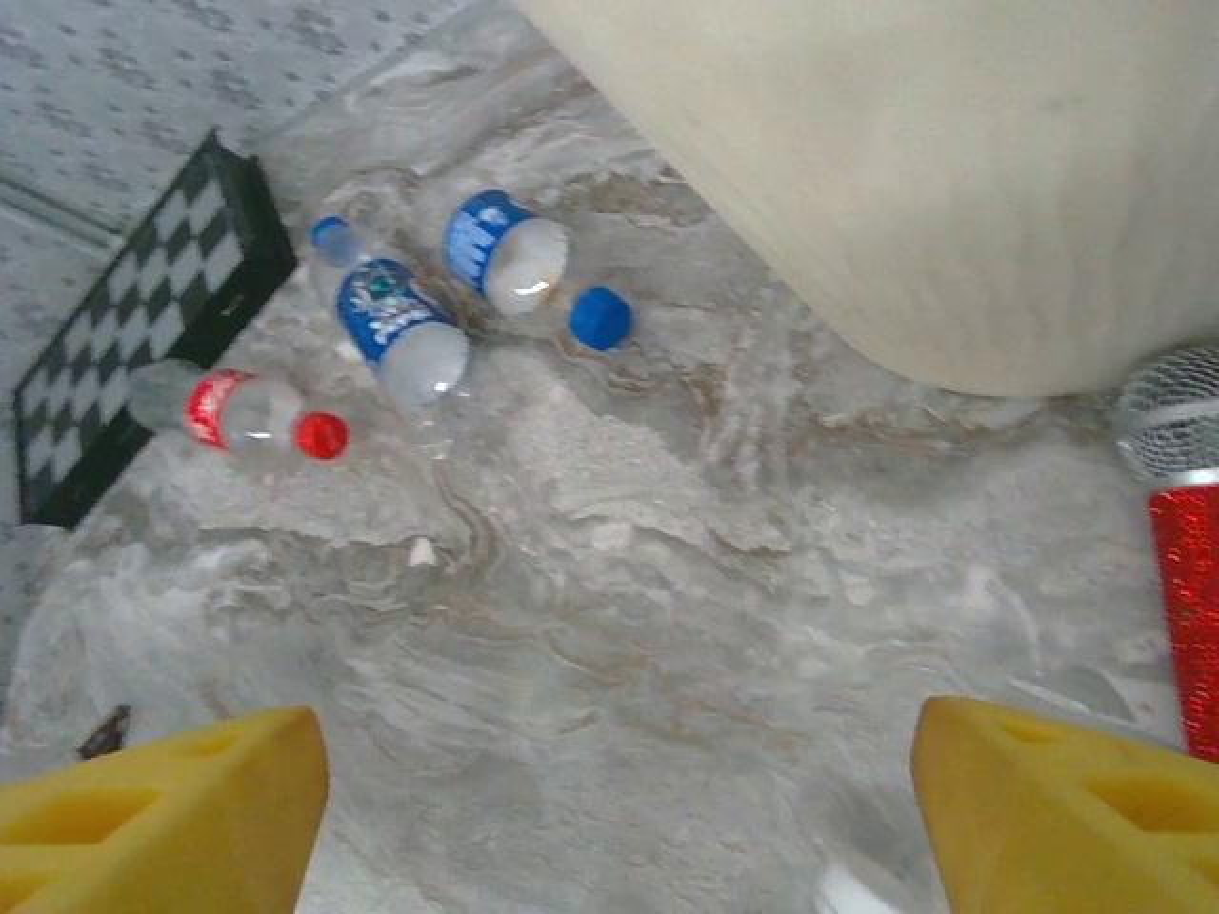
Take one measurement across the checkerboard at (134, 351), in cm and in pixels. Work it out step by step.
True size ≈ 36.8 cm
Endpoints: (21, 499), (265, 182)
Size in pixels = √((265 - 21)² + (499 - 182)²) = 400 px
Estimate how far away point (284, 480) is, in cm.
53.7
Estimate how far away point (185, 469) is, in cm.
61.5
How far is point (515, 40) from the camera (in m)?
0.529
